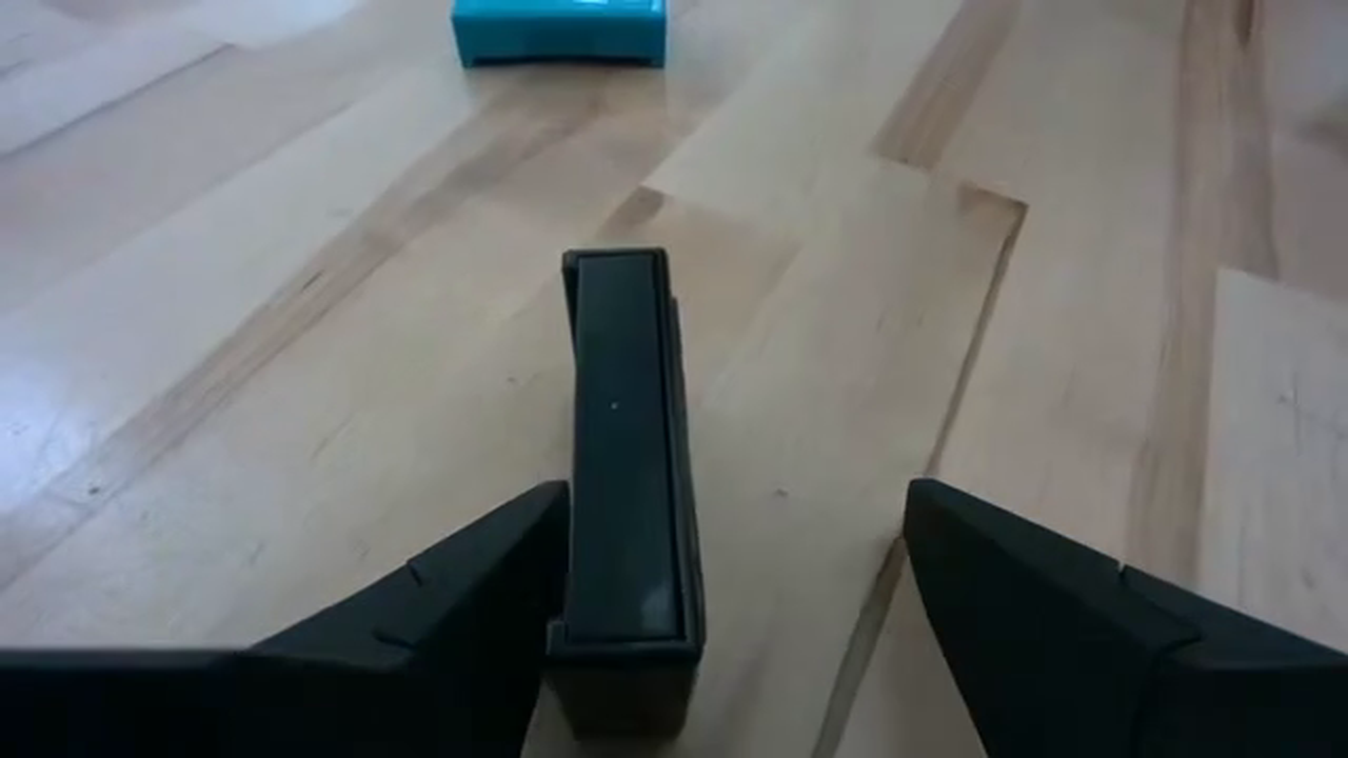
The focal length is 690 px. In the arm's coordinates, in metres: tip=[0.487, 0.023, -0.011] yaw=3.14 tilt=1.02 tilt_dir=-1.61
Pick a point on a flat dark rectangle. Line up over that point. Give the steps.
Flat dark rectangle: at (628, 455)
Where the gripper would land: (739, 519)
Offset right in the picture ~ -0.017 m
Offset up in the picture ~ -0.006 m (measured in the arm's xy plane; from this camera angle, the point appears above the landing spot)
Picture right, in the arm's axes = (cos(yaw), sin(yaw)) = (cos(3.14), sin(3.14)) = (-1.000, 0.002)
Picture up, in the arm's axes = (-sin(yaw), cos(yaw)) = (-0.002, -1.000)
Move = offset right * picture right + offset up * picture up = -0.017 * (-1.000, 0.002) + (-0.006) * (-0.002, -1.000) = (0.017, 0.006) m
New position = tip + move = (0.487, 0.023) + (0.017, 0.006) = (0.504, 0.029) m
Length of the move = sqrt(0.017**2 + 0.006**2) = 0.018 m
Already lined up (within 0.02 m)? 0.018 < 0.02, so yes
